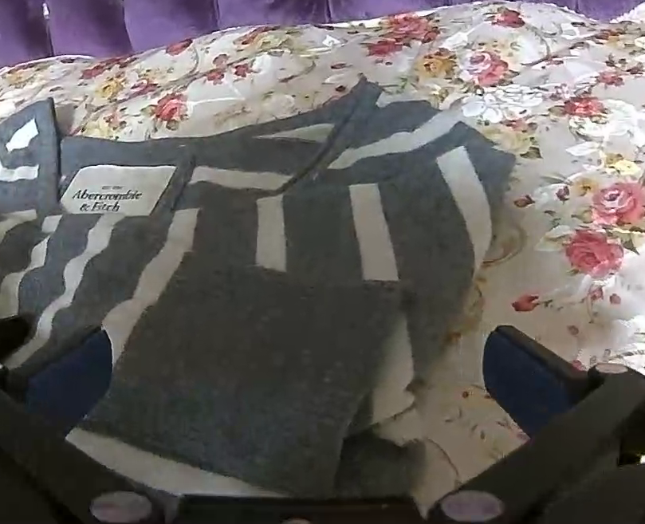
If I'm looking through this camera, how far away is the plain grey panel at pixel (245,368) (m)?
roughly 0.198 m
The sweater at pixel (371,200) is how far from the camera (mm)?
roughly 244 mm
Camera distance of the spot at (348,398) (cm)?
roughly 18.0 cm
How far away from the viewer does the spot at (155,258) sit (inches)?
roughly 9.8 in
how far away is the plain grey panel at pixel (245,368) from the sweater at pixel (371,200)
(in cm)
roughly 9.0 cm
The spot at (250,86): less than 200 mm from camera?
no
